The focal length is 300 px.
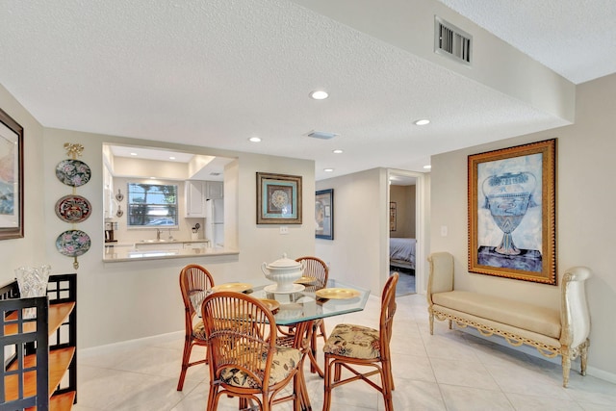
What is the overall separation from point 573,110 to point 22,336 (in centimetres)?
389

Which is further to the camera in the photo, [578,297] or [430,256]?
[430,256]

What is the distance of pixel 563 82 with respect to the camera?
8.30 ft

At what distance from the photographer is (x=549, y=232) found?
2.81 meters

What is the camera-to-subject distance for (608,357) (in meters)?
2.44

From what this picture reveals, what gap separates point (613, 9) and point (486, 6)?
2.30 feet

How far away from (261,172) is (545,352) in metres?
3.35

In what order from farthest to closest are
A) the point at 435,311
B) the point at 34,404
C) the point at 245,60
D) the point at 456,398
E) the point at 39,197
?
1. the point at 435,311
2. the point at 39,197
3. the point at 456,398
4. the point at 245,60
5. the point at 34,404

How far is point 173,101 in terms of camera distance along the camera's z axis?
2123mm

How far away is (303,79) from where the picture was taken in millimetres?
1784

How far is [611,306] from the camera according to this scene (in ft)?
7.99

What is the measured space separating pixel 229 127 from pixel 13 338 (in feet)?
6.77

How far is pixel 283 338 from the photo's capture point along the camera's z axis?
258 cm

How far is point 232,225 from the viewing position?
13.0ft

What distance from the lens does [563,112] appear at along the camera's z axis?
8.30 feet

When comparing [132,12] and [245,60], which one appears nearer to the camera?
[132,12]

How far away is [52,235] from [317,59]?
9.29 feet

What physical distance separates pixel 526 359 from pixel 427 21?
10.0ft

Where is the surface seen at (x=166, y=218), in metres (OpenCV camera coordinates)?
(-2.96, 0.28, 6.38)

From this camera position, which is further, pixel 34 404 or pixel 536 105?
pixel 536 105

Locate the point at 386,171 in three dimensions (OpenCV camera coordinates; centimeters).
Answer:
(127, -55, 492)

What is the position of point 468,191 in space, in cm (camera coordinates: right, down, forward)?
(186, -17, 353)

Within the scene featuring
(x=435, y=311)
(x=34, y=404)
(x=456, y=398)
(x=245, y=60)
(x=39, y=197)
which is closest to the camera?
(x=34, y=404)
